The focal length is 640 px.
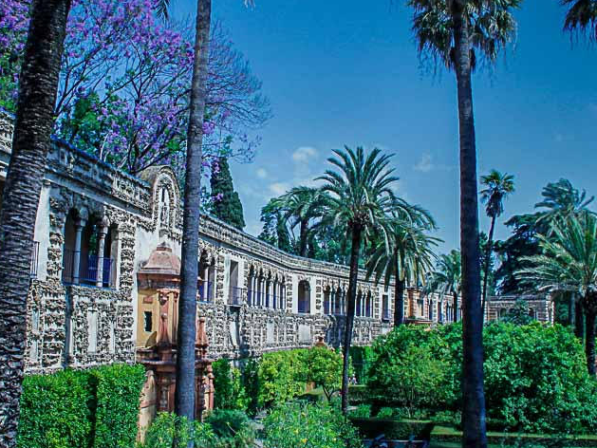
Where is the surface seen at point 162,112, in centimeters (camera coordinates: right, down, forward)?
(-659, -542, 3046)

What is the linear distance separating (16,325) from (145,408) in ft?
42.6

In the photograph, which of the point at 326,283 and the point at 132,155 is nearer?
the point at 132,155

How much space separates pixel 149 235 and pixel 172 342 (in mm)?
3699

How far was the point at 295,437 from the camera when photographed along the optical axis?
10786 millimetres

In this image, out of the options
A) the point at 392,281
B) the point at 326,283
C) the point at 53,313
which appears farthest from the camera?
the point at 392,281

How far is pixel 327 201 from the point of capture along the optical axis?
31.5 meters

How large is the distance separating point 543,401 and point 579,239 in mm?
11251

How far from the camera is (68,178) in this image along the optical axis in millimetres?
16236

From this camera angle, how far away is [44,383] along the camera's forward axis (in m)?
13.5

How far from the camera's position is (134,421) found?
59.3 ft

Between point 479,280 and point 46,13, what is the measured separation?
39.0 ft

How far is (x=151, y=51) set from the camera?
29.5 metres

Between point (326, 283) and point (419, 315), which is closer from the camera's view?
point (326, 283)

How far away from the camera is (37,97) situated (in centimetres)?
803

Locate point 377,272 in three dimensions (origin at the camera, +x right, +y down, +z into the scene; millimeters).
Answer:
(4812, 3009, 39723)

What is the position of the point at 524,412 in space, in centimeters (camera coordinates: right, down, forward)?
(801, 671, 2339)

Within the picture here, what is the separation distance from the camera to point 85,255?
63.7 ft

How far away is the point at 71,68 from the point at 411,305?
4052cm

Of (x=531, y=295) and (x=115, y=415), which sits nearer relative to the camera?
(x=115, y=415)

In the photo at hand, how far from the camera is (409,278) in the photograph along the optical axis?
41.5 meters

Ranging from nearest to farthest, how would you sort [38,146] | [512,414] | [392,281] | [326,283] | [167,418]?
[38,146]
[167,418]
[512,414]
[326,283]
[392,281]

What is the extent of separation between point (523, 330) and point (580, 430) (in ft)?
14.2
